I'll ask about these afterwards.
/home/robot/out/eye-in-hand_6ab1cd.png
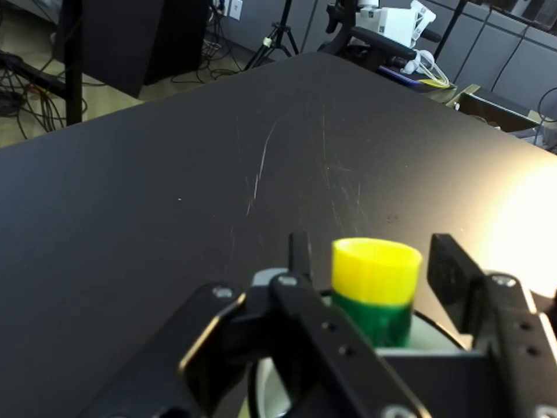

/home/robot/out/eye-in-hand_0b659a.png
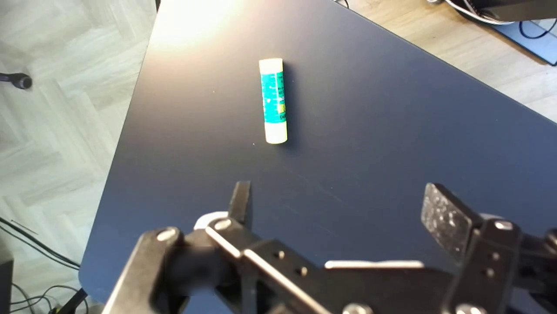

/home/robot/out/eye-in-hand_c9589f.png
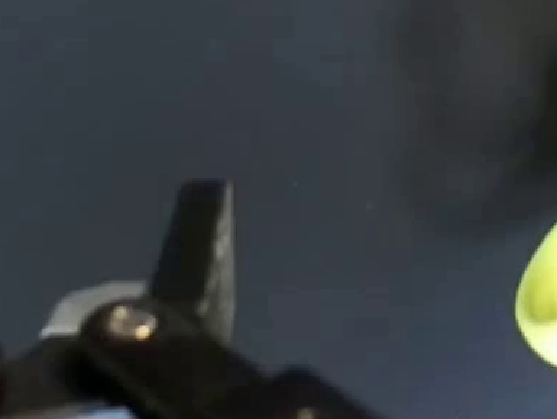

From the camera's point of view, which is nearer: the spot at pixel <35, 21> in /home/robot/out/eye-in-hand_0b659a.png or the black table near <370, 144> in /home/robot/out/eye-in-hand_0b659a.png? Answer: The black table near <370, 144> in /home/robot/out/eye-in-hand_0b659a.png.
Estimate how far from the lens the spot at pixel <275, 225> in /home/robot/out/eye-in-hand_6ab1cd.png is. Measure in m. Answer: ~0.4 m.
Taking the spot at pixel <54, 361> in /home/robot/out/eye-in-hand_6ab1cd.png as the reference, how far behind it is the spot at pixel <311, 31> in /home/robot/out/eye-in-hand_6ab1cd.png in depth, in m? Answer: ~2.5 m.
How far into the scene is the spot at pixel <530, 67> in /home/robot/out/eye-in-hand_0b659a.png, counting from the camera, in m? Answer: ~1.1 m.
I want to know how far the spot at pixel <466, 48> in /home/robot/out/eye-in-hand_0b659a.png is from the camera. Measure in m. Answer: ~1.1 m.
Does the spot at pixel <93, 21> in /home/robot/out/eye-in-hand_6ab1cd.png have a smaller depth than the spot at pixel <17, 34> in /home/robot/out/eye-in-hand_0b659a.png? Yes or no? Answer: No.
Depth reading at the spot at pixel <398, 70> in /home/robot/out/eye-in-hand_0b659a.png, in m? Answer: ~0.4 m.
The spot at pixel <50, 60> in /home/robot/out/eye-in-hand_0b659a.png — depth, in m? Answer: ~1.4 m.
